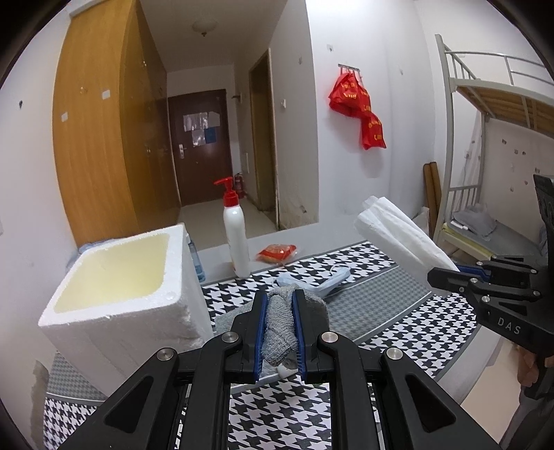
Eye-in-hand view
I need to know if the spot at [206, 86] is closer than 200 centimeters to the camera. No.
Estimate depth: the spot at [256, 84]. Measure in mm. Around 2217 millimeters.
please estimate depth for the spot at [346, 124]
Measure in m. Maybe 1.322 meters.
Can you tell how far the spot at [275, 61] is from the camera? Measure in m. The depth is 1.496 meters.
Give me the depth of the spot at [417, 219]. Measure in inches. The camera is 71.4 inches from the spot at [417, 219].
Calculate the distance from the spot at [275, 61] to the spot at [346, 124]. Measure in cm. approx 102.7 centimeters
